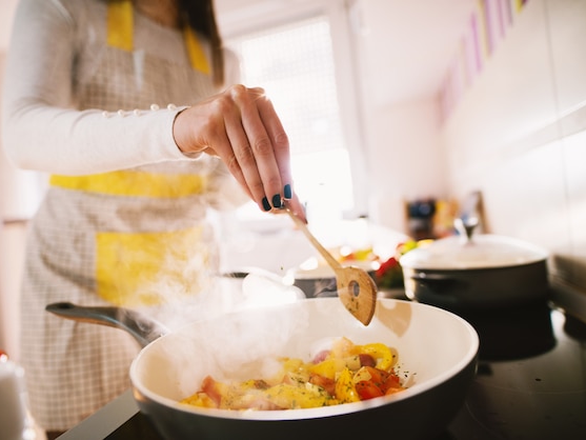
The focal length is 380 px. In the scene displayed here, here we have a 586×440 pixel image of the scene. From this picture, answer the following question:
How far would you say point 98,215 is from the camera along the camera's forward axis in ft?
2.99

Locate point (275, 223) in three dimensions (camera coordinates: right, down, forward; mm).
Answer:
(-127, 26, 2670)

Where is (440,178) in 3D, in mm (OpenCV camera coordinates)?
(1516, -428, 3918)

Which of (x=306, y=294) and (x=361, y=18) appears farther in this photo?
(x=361, y=18)

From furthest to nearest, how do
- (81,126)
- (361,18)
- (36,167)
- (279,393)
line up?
1. (361,18)
2. (36,167)
3. (81,126)
4. (279,393)

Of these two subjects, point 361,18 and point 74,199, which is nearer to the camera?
point 74,199

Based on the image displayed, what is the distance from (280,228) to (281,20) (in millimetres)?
1428

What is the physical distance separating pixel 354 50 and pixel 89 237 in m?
2.18

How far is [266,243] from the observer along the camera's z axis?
8.13 ft

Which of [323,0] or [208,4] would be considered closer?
[208,4]

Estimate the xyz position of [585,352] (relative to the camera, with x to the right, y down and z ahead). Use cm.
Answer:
(46, 21, 60)

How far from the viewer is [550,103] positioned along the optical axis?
0.93 m

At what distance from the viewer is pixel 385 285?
1177 millimetres

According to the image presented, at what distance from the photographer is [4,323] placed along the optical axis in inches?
122

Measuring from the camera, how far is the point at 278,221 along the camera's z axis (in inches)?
105

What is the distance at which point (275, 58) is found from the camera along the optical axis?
2637 millimetres

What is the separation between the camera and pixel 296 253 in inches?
93.5

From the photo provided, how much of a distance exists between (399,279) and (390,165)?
123 inches

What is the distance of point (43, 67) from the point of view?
29.4 inches

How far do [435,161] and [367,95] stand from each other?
1.51 m

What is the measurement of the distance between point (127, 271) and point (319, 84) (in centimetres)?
202

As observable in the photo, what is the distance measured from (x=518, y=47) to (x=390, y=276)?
2.61 feet

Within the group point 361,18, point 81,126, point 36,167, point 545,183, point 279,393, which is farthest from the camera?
point 361,18
